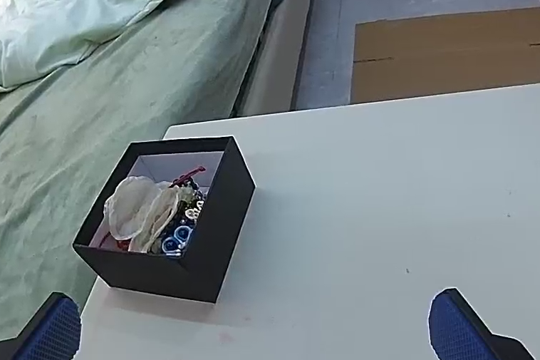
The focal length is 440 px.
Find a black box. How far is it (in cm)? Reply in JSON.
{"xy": [194, 276], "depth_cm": 28.9}
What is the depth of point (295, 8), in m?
1.20
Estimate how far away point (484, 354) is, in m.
0.08
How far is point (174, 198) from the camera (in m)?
0.34
